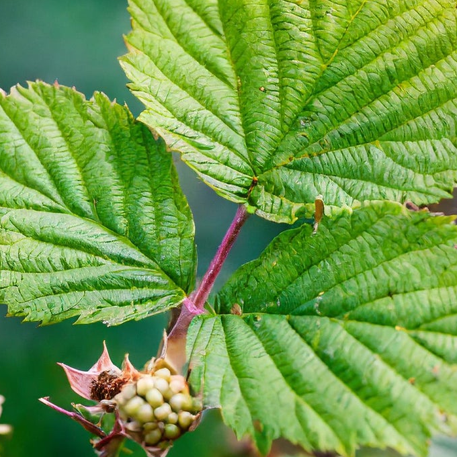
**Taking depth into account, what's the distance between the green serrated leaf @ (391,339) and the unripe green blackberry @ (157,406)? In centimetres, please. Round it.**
About 3 centimeters.

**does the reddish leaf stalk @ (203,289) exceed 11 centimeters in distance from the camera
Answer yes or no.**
Yes.

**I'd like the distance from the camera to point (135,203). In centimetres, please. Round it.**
About 19 centimeters.

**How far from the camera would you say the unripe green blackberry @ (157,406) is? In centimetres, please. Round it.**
About 17 centimeters.

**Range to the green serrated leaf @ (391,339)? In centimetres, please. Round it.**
About 18 centimeters.

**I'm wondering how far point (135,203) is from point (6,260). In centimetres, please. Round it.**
About 2 centimeters.

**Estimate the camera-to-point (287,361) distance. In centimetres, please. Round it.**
About 18 centimeters.

